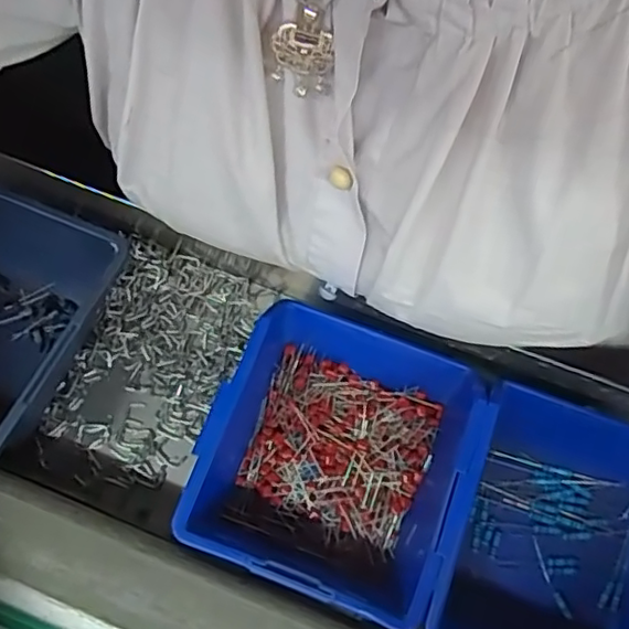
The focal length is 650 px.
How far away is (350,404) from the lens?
1.188ft

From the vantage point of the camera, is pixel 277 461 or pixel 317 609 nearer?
pixel 317 609

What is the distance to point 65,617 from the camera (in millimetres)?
290

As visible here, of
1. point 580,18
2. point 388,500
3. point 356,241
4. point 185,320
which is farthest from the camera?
point 185,320

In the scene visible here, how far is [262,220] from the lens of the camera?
29.1cm

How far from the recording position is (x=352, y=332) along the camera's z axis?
355mm

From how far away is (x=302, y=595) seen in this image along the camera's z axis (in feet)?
0.96

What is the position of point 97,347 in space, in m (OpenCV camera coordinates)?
(-0.127, 0.019, 0.382)

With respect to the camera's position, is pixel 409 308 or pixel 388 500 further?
pixel 388 500

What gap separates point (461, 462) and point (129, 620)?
165mm

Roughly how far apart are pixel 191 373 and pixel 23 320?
0.10 m

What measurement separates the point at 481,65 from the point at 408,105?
0.03m

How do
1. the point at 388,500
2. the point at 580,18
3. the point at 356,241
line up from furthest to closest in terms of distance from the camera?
1. the point at 388,500
2. the point at 356,241
3. the point at 580,18

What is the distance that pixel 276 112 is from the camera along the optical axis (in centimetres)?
25.2

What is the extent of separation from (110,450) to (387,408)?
0.16 m

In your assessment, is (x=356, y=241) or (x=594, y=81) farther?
(x=356, y=241)

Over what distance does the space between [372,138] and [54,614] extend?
246 mm

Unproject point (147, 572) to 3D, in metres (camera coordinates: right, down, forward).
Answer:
(-0.074, 0.115, 0.291)

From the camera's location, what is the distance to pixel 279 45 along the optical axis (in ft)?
0.74

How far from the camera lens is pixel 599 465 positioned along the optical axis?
0.36m

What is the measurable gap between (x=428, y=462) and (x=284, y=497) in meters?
0.08

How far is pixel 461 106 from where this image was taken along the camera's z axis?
0.708ft

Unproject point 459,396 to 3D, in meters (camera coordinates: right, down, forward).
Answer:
(0.077, 0.043, 0.347)
